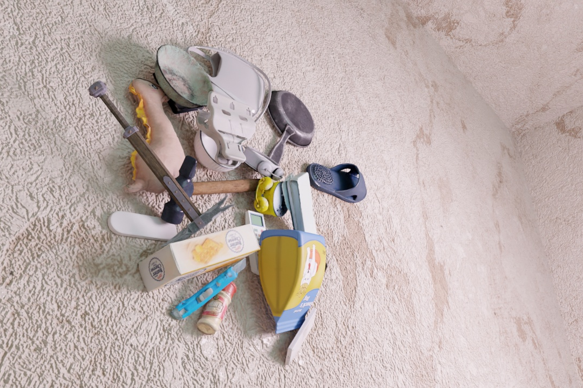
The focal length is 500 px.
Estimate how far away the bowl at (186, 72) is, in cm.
107.1
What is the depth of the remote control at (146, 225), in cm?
90.3
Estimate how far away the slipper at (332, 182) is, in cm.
141.4
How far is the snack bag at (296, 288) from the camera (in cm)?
104.6
